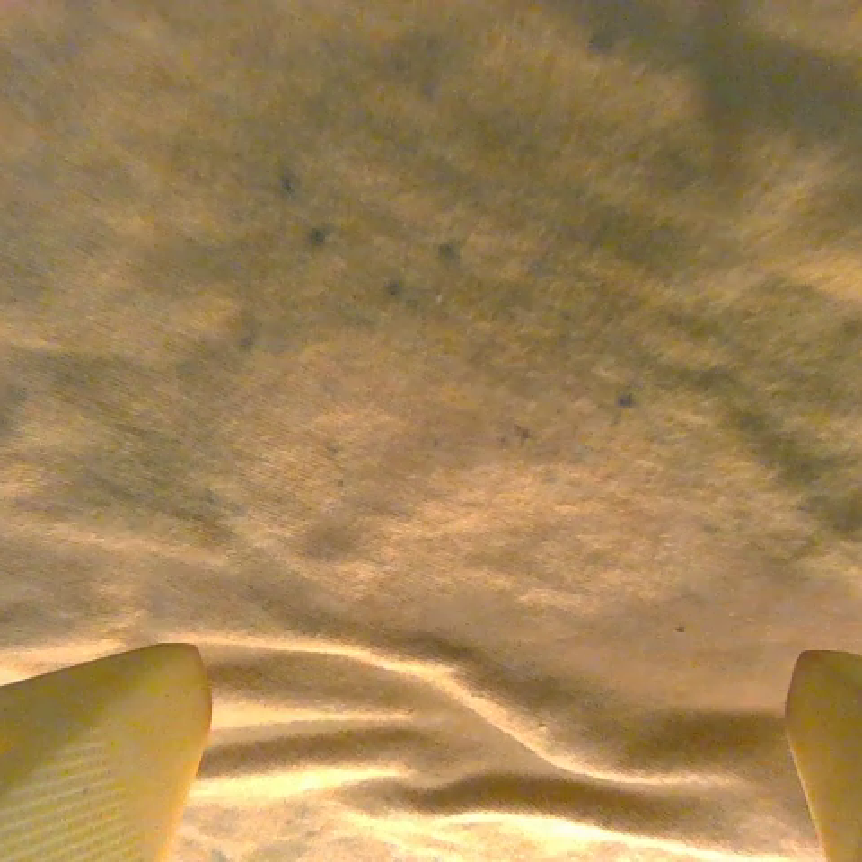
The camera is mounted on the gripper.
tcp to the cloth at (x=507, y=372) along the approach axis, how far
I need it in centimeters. 2.0 cm
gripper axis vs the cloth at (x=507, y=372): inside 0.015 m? no
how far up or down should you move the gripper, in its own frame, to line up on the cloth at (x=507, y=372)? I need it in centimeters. up by 3.7 cm
